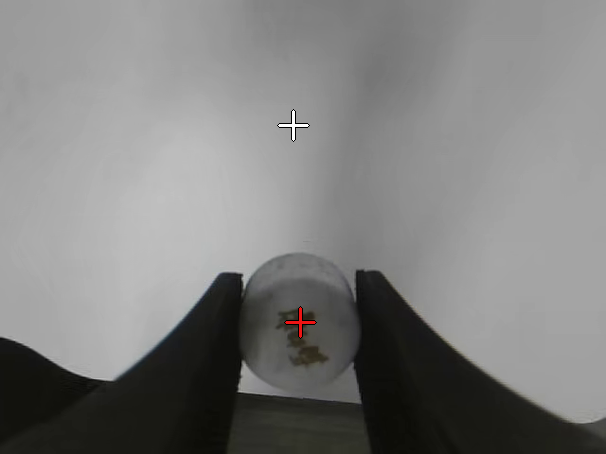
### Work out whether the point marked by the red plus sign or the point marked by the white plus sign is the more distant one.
The point marked by the white plus sign

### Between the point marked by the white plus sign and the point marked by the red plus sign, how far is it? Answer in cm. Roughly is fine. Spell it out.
Sixteen centimetres

